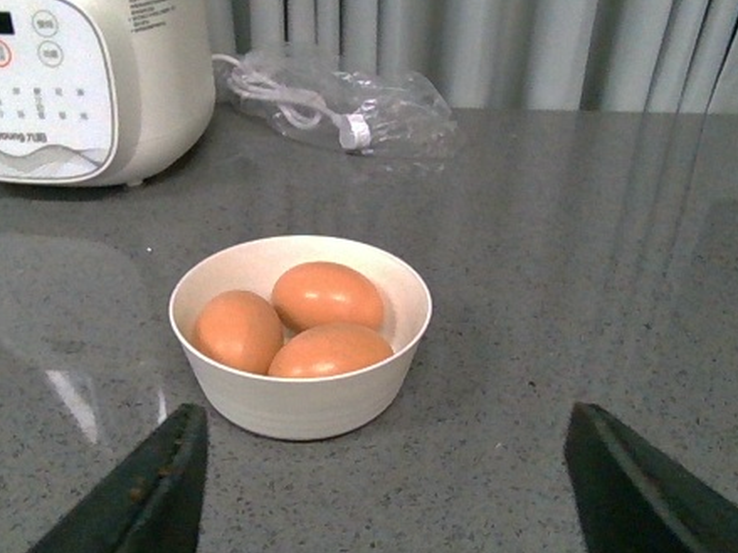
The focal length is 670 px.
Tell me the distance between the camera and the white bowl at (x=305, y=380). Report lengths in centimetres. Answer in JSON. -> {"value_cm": 25.7}
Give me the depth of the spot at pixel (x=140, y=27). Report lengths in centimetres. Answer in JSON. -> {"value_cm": 44.4}
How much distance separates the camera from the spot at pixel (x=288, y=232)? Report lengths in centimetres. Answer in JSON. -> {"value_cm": 46.4}
